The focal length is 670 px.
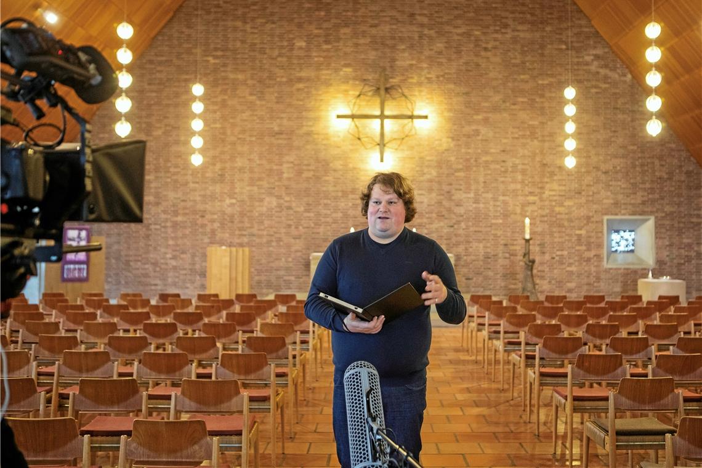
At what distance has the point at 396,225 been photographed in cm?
268

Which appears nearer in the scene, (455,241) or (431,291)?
(431,291)

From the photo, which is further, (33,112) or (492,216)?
(492,216)

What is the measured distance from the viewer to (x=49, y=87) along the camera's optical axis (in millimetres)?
1968

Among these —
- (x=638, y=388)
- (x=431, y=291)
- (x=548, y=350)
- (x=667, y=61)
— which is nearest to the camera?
(x=431, y=291)

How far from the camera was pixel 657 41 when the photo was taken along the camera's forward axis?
12406 mm

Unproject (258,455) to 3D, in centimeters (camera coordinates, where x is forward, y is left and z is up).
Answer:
(431, 60, -143)

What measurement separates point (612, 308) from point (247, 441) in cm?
699

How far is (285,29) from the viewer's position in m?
14.8

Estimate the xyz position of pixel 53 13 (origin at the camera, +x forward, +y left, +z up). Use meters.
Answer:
(10.84, 4.85, 3.60)

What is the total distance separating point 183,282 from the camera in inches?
575

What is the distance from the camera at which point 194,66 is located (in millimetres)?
14742

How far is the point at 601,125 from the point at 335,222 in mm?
6258

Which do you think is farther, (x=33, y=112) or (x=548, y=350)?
(x=548, y=350)

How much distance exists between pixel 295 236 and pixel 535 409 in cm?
956

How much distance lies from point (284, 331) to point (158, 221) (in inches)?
350

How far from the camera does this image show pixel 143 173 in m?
2.26

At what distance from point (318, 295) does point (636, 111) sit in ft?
45.7

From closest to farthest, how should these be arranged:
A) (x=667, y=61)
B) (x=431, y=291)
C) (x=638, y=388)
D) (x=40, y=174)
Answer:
(x=40, y=174) → (x=431, y=291) → (x=638, y=388) → (x=667, y=61)

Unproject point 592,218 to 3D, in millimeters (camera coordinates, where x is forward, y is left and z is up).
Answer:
(14672, -5313, 346)

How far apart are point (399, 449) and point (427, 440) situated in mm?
3606

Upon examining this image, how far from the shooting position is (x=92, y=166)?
2.09 metres

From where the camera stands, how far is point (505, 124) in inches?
579
